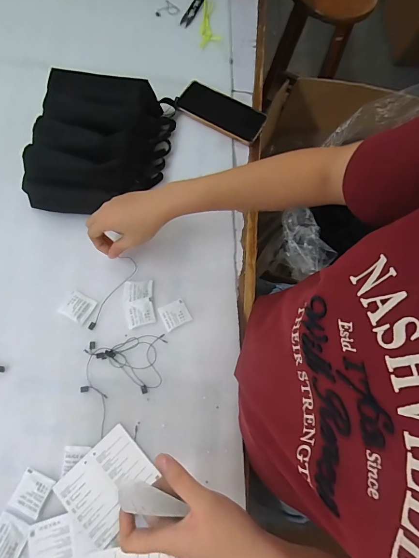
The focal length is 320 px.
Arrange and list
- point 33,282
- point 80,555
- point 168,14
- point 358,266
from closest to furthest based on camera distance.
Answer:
point 358,266 → point 80,555 → point 33,282 → point 168,14

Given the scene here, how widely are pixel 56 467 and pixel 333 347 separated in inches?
14.50

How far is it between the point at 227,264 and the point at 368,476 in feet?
1.122

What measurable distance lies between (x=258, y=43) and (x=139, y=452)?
809 millimetres

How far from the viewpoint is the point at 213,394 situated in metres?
0.437

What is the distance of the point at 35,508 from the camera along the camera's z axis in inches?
14.79

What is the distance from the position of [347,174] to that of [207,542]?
35.4 cm

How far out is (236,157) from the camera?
1.958 ft

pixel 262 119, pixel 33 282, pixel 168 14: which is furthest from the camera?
pixel 168 14

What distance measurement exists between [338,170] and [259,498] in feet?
1.564

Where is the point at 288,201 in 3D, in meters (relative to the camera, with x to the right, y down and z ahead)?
(0.101, -0.099, 0.406)

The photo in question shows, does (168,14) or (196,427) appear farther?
(168,14)

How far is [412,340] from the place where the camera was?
191mm

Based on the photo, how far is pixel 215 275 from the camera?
49.7 cm

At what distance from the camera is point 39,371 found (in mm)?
429

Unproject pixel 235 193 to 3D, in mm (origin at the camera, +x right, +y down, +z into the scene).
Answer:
(33, -110, 406)

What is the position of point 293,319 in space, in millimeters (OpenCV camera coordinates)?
(79, 37, 301)

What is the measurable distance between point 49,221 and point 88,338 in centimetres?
19.8

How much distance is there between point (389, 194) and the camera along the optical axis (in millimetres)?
274

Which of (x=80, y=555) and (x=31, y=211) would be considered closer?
(x=80, y=555)

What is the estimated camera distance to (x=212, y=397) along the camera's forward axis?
43.6 cm

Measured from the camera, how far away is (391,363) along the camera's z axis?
0.200 m

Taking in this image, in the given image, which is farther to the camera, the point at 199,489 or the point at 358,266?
the point at 199,489
